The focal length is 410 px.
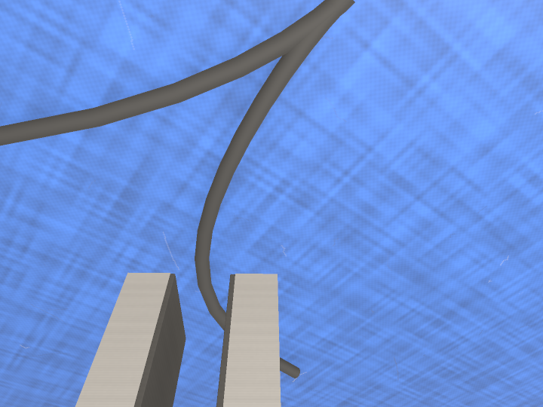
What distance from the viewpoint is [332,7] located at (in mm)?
87

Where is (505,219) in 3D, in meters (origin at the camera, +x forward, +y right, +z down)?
(0.131, 0.075, 0.005)

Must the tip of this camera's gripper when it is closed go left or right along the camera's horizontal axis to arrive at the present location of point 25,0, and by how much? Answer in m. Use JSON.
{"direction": "left", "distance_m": 0.038}

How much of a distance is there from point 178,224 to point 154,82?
46 millimetres

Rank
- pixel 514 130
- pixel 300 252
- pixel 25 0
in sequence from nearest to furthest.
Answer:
pixel 25 0, pixel 514 130, pixel 300 252

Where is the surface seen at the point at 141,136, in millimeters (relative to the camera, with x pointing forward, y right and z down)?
(109, -35, -18)

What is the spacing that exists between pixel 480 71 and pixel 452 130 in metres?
0.02

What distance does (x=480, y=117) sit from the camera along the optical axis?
109mm

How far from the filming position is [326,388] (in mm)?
190

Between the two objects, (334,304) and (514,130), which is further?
(334,304)

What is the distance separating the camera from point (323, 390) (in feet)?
0.63

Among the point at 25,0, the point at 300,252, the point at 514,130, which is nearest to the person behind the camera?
the point at 25,0

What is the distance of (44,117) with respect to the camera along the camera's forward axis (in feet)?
0.34

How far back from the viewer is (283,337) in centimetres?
16.5

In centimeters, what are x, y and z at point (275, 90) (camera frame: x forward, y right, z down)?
(9.8, 0.1, -2.7)

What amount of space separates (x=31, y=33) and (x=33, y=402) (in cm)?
17.2

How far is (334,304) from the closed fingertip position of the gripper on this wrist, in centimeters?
7.1

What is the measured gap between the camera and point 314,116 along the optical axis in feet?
0.35

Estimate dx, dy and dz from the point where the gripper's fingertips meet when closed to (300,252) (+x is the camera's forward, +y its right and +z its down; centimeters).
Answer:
(4.1, 2.5, -0.8)

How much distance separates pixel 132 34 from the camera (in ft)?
0.31

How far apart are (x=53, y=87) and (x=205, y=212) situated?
0.05 metres

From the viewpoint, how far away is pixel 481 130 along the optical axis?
11.2 cm

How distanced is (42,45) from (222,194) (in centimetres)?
5.6

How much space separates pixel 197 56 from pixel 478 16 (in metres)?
0.07

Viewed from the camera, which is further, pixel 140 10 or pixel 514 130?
pixel 514 130

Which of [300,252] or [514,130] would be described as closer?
[514,130]
